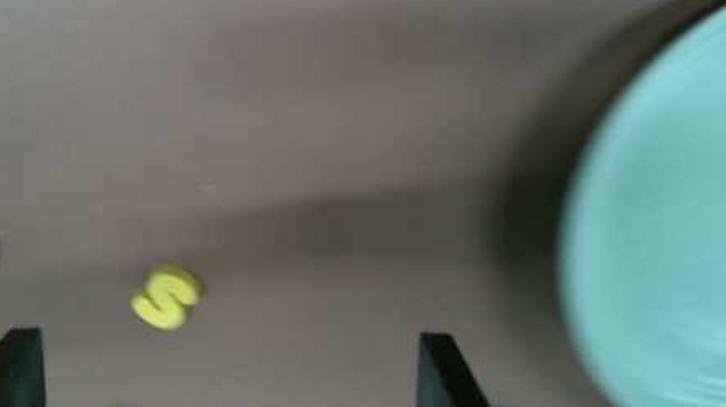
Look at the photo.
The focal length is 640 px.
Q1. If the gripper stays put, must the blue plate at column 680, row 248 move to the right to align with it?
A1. No

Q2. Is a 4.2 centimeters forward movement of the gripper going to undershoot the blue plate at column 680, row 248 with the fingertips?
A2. Yes

